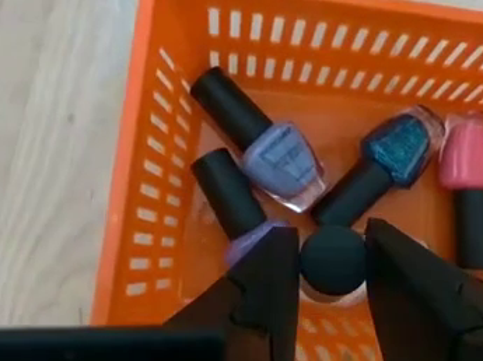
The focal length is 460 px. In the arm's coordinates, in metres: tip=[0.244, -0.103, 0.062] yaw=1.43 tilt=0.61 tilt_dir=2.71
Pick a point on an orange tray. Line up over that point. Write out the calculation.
Orange tray: at (336, 55)
Spot straight below the gripper: (331, 235)
Error right in the image ≈ 0.013 m
Error up in the image ≈ 0.064 m
Image right, in the arm's axes = (cos(yaw), sin(yaw)) = (cos(1.43), sin(1.43)) = (0.140, 0.990)
Image up, in the arm's axes = (-sin(yaw), cos(yaw)) = (-0.990, 0.140)
Move = error right × image right + error up × image up = 0.013 × (0.140, 0.990) + 0.064 × (-0.990, 0.140) = (-0.062, 0.022) m
New position = tip + move = (0.244, -0.103) + (-0.062, 0.022) = (0.182, -0.081) m
Distance to move = √((-0.062)² + 0.022²) = 0.066 m
Lined up before moving (within 0.02 m)? 0.066 ≥ 0.02, so no
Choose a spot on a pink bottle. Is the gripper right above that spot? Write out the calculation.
Pink bottle: at (471, 171)
Spot straight below the gripper: (331, 235)
Error right in the image ≈ 0.070 m
Error up in the image ≈ 0.027 m
Image right, in the arm's axes = (cos(yaw), sin(yaw)) = (cos(1.43), sin(1.43)) = (0.140, 0.990)
Image up, in the arm's axes = (-sin(yaw), cos(yaw)) = (-0.990, 0.140)
Move = error right × image right + error up × image up = 0.070 × (0.140, 0.990) + 0.027 × (-0.990, 0.140) = (-0.017, 0.073) m
New position = tip + move = (0.244, -0.103) + (-0.017, 0.073) = (0.227, -0.030) m
Distance to move = √((-0.017)² + 0.073²) = 0.075 m
Lined up (within 0.02 m)? 0.075 ≥ 0.02, so no
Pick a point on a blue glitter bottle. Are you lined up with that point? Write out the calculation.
Blue glitter bottle: at (402, 143)
Spot straight below the gripper: (331, 235)
Error right in the image ≈ 0.039 m
Error up in the image ≈ 0.035 m
Image right, in the arm's axes = (cos(yaw), sin(yaw)) = (cos(1.43), sin(1.43)) = (0.140, 0.990)
Image up, in the arm's axes = (-sin(yaw), cos(yaw)) = (-0.990, 0.140)
Move = error right × image right + error up × image up = 0.039 × (0.140, 0.990) + 0.035 × (-0.990, 0.140) = (-0.029, 0.044) m
New position = tip + move = (0.244, -0.103) + (-0.029, 0.044) = (0.215, -0.059) m
Distance to move = √((-0.029)² + 0.044²) = 0.053 m
Lined up (within 0.02 m)? 0.053 ≥ 0.02, so no
